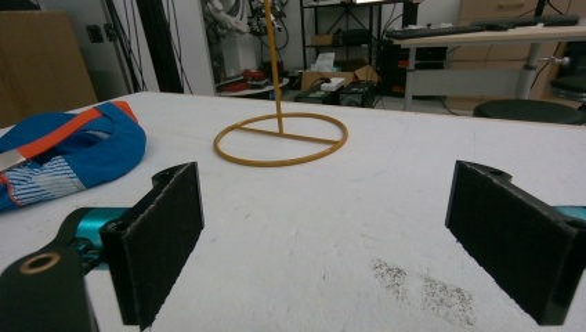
- please estimate depth for the surface at x=342, y=249
Reply in plain English.
- It's about 7.4 in away.
- The surface at x=342, y=249 and the surface at x=90, y=176: distance? Reply in plain English.
- Around 9.5 in, point to point.
- Length of the straight line joining the surface at x=120, y=150 and the surface at x=397, y=143? Reply in plain English.
- ~11.2 in
- I'd like the distance from the camera to the surface at x=405, y=69. Reply in plain English.
- Its depth is about 99.0 in.
- Report the point-to-point distance between the surface at x=405, y=69 and the surface at x=195, y=105. Reply in plain English.
- Close to 93.9 in.
